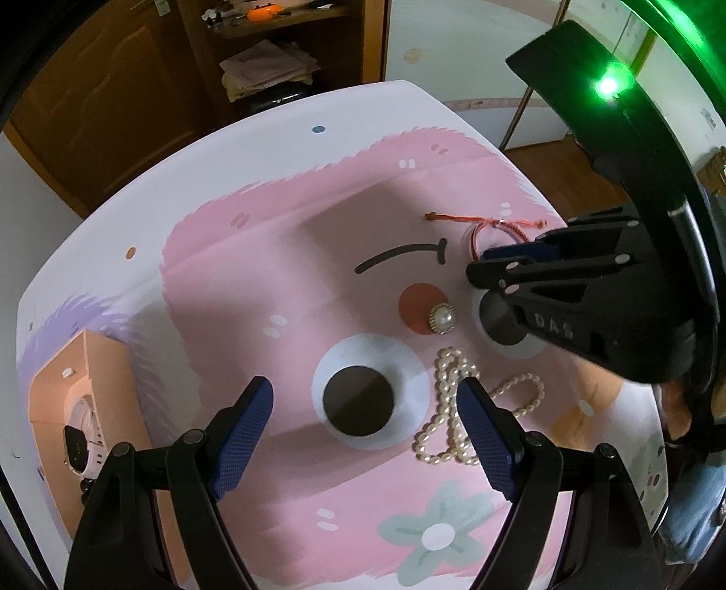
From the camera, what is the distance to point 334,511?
5.16 inches

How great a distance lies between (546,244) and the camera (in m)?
0.130

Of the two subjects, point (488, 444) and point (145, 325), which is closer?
point (488, 444)

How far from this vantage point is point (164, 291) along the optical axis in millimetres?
174

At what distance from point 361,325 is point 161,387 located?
0.146 m

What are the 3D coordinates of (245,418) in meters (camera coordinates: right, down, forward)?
(-0.041, 0.038, 0.087)

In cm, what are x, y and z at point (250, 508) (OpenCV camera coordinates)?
(-6.8, 12.3, 12.9)

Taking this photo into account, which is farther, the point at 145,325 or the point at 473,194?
the point at 473,194

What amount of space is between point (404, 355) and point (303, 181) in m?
0.155

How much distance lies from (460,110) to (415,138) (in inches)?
33.09

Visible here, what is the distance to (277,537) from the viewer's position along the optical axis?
0.123 meters

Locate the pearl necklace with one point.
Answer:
[447,400]

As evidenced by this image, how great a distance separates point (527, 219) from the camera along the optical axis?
201mm

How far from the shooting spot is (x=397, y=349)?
0.540 feet

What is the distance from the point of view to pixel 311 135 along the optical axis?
0.746 ft

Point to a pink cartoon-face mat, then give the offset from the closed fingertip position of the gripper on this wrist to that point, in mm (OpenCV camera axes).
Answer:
(272, 254), offset (-61, -72, 54)

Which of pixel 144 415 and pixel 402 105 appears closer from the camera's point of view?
pixel 144 415

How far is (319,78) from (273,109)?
2.279 feet

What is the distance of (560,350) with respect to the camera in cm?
16.4
